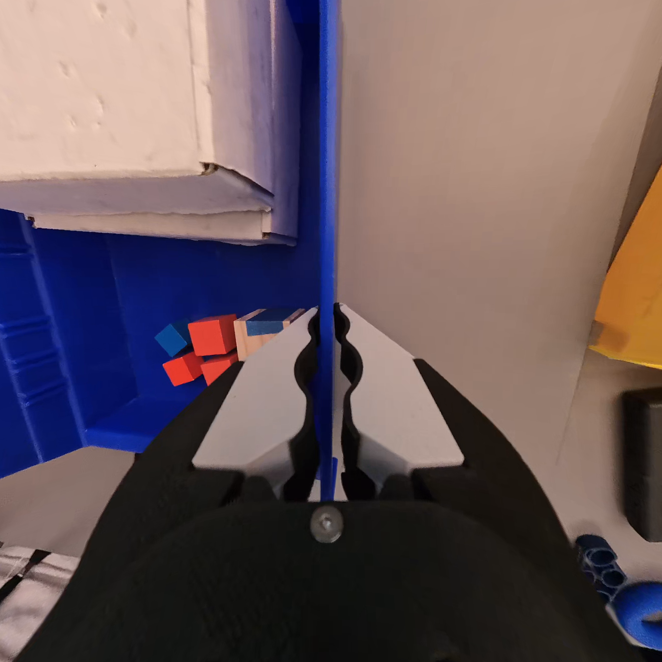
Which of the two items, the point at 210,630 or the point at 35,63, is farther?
the point at 35,63

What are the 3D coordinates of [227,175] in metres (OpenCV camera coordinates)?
(-0.036, -0.054, 0.096)

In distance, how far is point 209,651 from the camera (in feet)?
0.123

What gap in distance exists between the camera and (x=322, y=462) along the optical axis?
0.143m

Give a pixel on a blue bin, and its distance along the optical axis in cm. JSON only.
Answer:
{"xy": [71, 322], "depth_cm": 20.0}

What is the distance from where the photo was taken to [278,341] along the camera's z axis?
105 millimetres

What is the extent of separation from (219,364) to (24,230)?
141 millimetres

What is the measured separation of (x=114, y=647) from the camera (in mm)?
38

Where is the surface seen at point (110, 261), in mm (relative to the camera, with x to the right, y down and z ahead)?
(-175, -56, 221)

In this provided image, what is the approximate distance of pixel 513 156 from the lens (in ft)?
0.539

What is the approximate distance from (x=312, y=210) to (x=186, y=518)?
0.175m

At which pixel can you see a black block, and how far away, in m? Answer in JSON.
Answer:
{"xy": [644, 462], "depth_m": 0.212}

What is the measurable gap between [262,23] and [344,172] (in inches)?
3.36

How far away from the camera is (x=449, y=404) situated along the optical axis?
79mm

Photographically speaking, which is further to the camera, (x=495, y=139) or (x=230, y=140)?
(x=495, y=139)

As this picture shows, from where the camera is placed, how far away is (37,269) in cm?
17.9

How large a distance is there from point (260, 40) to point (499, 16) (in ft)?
0.454

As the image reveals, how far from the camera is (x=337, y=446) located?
9.57 inches

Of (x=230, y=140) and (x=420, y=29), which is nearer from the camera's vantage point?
(x=230, y=140)
